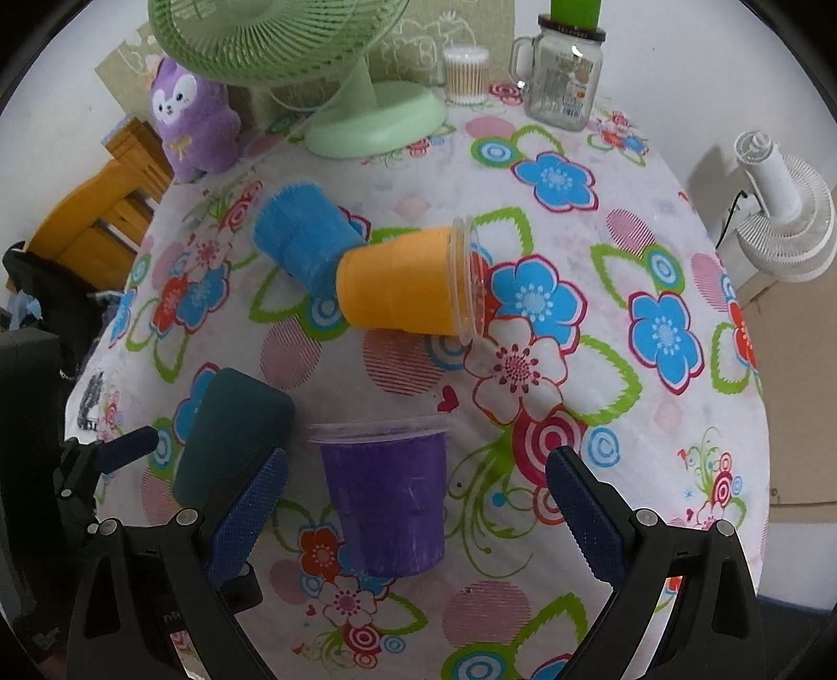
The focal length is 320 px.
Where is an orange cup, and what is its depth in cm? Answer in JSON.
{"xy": [419, 282], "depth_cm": 16.4}
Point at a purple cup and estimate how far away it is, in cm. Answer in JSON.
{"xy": [385, 471], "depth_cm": 13.2}
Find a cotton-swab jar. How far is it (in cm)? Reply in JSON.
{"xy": [460, 86], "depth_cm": 28.6}
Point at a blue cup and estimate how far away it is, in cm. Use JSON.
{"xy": [303, 232], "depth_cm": 19.5}
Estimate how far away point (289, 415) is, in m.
0.19
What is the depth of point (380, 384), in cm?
21.3
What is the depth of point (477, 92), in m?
0.29
